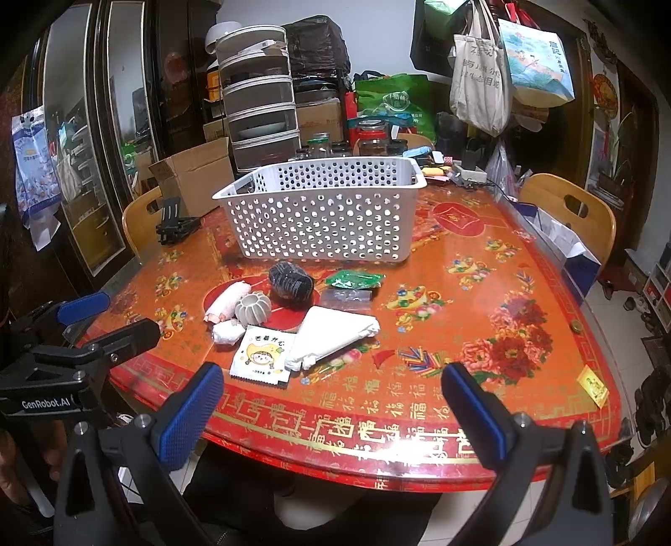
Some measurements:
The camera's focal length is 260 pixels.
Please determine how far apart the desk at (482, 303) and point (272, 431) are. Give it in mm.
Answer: Roughly 285 millimetres.
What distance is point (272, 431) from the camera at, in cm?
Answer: Roughly 20.0 centimetres.
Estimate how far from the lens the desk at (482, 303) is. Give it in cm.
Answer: Roughly 29.1 centimetres.
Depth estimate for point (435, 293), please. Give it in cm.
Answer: Roughly 31.5 centimetres.
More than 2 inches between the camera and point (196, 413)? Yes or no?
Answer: Yes.
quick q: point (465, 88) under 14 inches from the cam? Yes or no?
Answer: No.
